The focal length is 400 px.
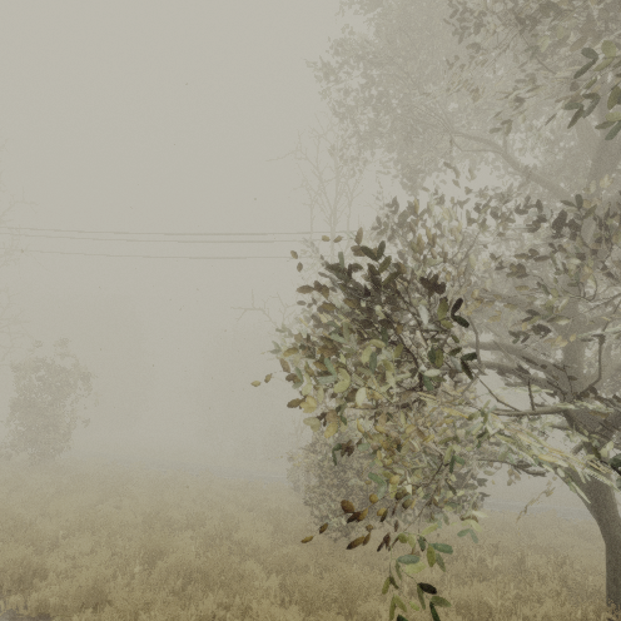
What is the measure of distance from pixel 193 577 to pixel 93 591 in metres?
1.59

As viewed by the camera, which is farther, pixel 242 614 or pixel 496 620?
pixel 496 620

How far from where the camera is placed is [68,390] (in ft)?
54.1

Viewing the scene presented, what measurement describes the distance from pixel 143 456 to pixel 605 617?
3011cm

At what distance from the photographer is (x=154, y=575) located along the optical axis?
5.94 metres

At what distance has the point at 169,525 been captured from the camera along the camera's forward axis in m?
9.57

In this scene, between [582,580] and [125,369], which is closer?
[582,580]

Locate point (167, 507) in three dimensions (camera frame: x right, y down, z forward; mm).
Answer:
(-3887, 5377, 10617)

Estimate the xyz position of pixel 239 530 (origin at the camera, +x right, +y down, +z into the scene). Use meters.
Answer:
(-1.65, 5.16, 9.13)

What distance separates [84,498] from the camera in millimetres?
10926

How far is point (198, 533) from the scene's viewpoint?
336 inches

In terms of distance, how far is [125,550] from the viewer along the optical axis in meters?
6.90

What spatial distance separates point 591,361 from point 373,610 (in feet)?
28.3

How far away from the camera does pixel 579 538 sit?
43.9 feet

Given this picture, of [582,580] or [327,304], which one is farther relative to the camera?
[582,580]

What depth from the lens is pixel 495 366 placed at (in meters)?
6.90

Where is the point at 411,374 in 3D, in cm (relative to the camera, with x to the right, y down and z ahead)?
(107, 70, 421)

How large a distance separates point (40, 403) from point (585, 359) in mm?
19203

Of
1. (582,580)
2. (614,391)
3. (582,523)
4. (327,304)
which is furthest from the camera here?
(582,523)

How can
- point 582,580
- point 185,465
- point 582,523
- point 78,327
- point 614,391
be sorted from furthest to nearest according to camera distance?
point 78,327, point 185,465, point 582,523, point 614,391, point 582,580
